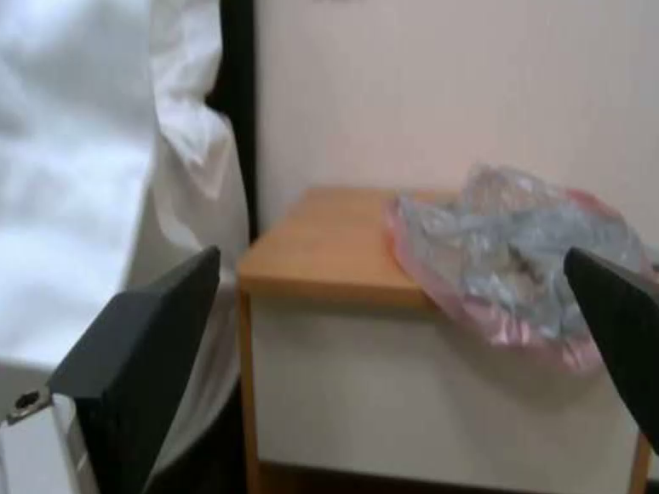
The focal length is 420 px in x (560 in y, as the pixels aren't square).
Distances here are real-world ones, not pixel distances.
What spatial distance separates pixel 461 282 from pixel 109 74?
0.269 m

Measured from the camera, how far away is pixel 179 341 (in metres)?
0.103

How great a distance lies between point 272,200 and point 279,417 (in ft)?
1.167

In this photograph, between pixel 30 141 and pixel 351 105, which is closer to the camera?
pixel 30 141

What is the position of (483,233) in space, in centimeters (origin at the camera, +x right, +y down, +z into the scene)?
(14.7, -1.0, 39.1)

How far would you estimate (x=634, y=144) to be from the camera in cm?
58.9

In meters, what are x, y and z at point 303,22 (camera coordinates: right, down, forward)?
(-0.039, -0.259, 0.645)

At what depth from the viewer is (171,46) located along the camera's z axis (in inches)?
19.80

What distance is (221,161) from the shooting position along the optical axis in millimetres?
492

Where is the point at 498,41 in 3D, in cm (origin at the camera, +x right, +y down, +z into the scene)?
(24.8, -22.7, 59.8)

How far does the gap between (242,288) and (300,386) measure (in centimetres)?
9.2

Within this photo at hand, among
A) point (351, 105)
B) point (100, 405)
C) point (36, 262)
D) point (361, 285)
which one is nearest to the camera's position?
point (100, 405)

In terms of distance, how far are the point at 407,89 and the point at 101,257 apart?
57.1 cm

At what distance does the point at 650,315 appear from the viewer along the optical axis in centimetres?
8.4

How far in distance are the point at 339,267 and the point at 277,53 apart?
1.238ft

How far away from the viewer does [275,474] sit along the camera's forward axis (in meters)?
0.490

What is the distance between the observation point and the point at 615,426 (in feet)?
1.165

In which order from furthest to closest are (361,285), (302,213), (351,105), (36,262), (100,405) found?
1. (351,105)
2. (302,213)
3. (361,285)
4. (36,262)
5. (100,405)

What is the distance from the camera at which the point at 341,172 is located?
683 mm

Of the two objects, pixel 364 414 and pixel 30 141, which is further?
pixel 364 414

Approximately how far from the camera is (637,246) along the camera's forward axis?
329 mm

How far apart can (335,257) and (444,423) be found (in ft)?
0.512

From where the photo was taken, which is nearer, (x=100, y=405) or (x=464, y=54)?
(x=100, y=405)
